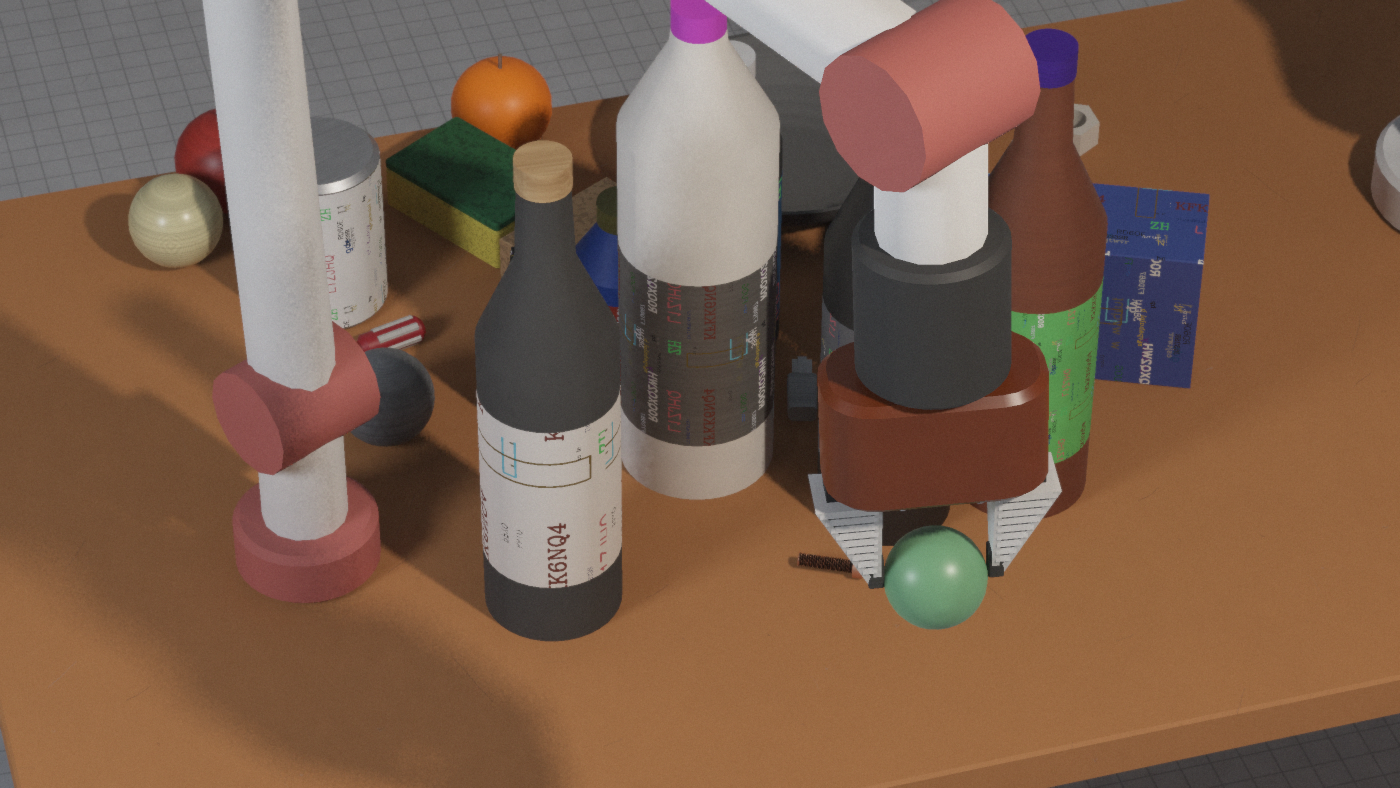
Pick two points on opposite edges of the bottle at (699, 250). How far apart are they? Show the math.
Physical size ≈ 8.6 cm
Edges: (618, 250), (776, 250)
Size in pixels = 776 - 618 = 158 px
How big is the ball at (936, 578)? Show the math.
Physical size ≈ 4.6 cm
Edges: (936, 525), (936, 629)
Size in pixels = 629 - 525 = 104 px
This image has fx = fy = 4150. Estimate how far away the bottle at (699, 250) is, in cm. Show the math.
Depth = focal length * physical size / size in pixels = 4150 * 8.6 / 158 = 225.9 cm
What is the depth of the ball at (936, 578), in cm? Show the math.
Depth = focal length * physical size / size in pixels = 4150 * 4.6 / 104 = 183.6 cm
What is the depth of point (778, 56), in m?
2.634
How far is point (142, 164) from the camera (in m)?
3.595
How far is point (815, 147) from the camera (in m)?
2.600
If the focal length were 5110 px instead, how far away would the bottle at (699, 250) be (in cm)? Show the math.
Depth = focal length * physical size / size in pixels = 5110 * 8.6 / 158 = 278.1 cm
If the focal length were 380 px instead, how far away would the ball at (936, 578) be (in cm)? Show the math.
Depth = focal length * physical size / size in pixels = 380 * 4.6 / 104 = 16.8 cm
